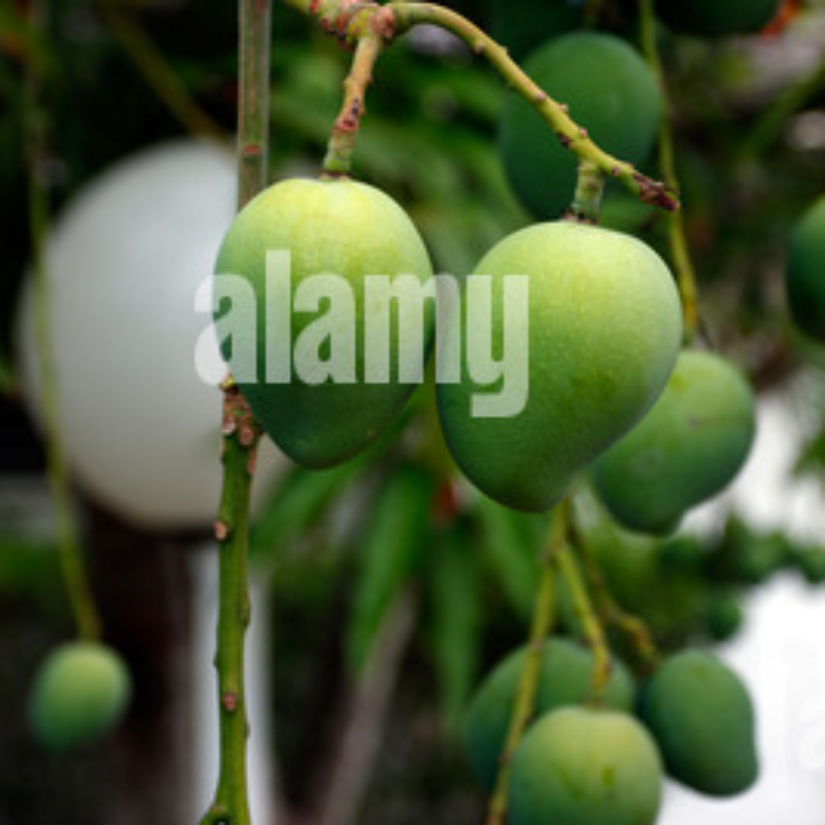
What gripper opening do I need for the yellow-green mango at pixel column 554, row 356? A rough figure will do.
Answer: about 89 millimeters
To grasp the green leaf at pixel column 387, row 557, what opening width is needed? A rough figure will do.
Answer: about 36 millimeters
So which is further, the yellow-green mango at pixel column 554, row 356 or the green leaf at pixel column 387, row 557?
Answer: the green leaf
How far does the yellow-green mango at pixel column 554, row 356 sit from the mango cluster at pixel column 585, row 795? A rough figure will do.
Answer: about 228 millimeters
